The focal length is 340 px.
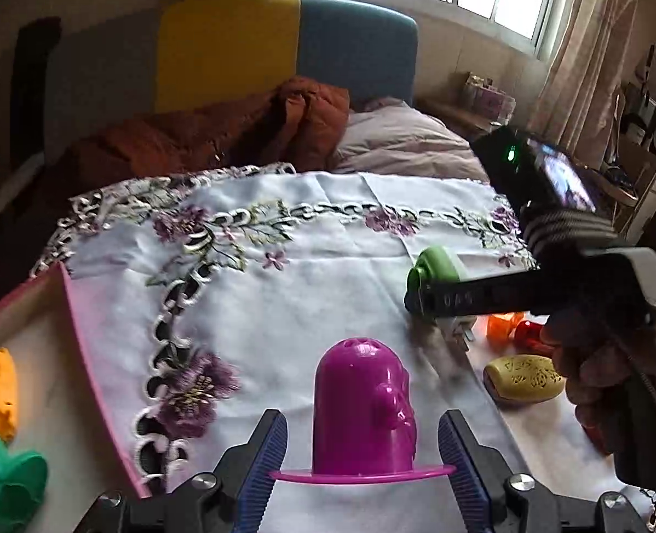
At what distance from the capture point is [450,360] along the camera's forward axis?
0.758ft

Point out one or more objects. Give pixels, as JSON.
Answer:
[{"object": "pink-rimmed tray", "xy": [85, 382]}]

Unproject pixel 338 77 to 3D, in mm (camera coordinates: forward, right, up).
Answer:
(859, 17, 546)

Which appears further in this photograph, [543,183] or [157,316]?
[157,316]

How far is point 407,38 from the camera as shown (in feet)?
2.792

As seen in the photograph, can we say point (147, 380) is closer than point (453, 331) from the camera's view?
Yes

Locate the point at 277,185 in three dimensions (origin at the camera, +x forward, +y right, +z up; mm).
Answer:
(420, -65, 104)

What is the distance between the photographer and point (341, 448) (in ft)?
0.270

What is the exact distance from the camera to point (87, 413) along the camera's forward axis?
0.525 ft

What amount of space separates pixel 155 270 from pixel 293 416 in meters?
0.189

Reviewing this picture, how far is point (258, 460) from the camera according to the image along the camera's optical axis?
7.8cm

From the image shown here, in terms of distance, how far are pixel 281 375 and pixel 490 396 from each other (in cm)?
14.7

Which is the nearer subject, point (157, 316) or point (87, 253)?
point (157, 316)

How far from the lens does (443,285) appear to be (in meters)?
0.175

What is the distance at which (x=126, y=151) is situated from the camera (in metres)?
0.579

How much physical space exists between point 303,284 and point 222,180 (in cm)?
22.9

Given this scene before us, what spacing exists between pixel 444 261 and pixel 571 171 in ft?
0.392

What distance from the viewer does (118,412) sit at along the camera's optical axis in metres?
0.170
